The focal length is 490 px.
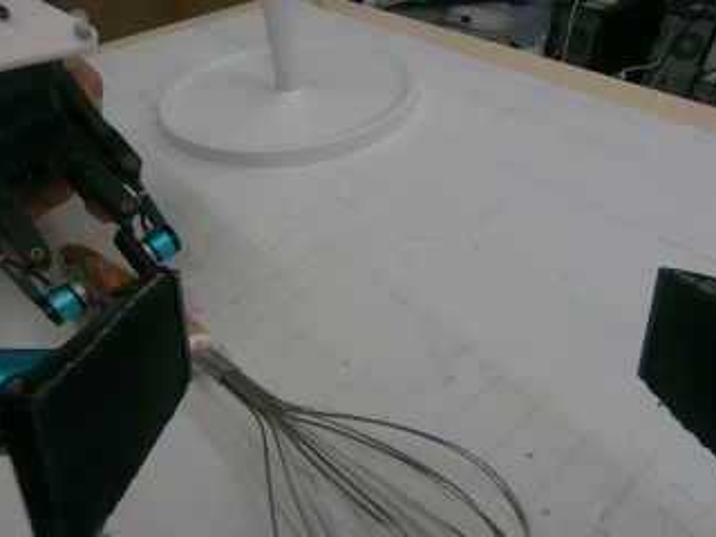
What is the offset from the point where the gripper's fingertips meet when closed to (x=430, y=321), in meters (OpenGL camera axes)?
(0.024, -0.018, -0.113)

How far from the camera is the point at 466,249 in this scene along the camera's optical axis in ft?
0.85

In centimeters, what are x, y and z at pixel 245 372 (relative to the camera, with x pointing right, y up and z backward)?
(-4.9, -4.5, -21.2)

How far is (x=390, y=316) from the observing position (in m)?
0.23

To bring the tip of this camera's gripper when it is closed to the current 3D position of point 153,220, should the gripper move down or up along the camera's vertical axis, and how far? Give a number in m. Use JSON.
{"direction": "up", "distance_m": 0.029}

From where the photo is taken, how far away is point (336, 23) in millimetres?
549

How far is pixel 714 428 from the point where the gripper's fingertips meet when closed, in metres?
0.06

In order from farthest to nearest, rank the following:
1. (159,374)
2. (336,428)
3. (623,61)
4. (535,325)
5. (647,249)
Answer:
(623,61)
(647,249)
(535,325)
(336,428)
(159,374)

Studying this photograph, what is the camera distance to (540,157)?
32.0cm

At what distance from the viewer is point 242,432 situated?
0.19m

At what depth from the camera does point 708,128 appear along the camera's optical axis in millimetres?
335

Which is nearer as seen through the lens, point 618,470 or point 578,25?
point 618,470

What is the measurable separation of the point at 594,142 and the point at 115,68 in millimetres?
454

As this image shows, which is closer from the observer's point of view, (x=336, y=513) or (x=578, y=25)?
(x=336, y=513)

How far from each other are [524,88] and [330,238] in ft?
0.77

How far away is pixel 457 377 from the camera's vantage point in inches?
7.99

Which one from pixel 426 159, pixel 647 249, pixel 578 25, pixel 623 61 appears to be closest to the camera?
pixel 647 249

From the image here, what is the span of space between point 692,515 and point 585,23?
160.6 cm

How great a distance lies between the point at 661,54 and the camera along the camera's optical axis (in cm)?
144.5

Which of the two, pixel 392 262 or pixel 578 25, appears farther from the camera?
pixel 578 25

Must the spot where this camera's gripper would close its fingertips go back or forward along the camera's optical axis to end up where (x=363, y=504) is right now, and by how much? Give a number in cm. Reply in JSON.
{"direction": "forward", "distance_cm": 5.6}

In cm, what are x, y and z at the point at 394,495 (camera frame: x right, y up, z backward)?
(1.3, -8.0, -17.0)

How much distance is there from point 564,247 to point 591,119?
15.1 cm

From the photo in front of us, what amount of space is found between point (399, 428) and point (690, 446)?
0.348 ft

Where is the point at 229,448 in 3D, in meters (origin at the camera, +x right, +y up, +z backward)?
(-0.049, -0.069, -0.187)

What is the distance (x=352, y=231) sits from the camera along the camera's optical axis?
27.8 centimetres

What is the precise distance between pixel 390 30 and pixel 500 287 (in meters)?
0.39
